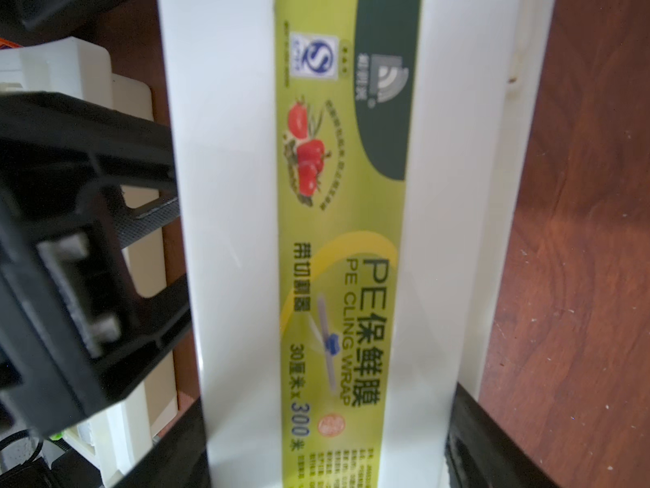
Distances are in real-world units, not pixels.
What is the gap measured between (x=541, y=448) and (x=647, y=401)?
0.06 m

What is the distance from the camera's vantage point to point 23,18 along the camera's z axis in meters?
0.22

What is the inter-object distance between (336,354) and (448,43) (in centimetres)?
7.0

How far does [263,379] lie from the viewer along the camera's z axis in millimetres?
71

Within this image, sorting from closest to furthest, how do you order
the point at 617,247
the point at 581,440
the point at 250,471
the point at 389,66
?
the point at 389,66, the point at 250,471, the point at 617,247, the point at 581,440

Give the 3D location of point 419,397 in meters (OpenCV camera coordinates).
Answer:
(0.027, 0.041, 0.077)

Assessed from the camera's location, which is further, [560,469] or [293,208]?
[560,469]

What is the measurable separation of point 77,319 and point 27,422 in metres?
0.03

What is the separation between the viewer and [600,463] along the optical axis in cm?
14.6

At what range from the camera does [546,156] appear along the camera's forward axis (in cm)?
12.8

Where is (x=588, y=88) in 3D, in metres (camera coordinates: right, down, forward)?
(0.120, -0.066, 0.116)

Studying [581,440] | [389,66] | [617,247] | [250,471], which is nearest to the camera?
[389,66]

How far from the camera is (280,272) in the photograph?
64 millimetres

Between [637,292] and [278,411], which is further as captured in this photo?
[637,292]

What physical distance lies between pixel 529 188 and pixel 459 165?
105 millimetres

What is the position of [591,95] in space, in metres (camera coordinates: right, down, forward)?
(0.121, -0.063, 0.116)

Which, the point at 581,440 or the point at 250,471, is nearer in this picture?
the point at 250,471

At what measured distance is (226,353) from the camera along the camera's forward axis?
0.225ft

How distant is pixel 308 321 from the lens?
0.221 ft

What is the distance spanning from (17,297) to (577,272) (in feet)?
0.70

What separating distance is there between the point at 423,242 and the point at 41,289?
0.09 m

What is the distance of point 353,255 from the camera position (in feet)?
0.21

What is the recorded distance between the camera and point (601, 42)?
11.2 cm
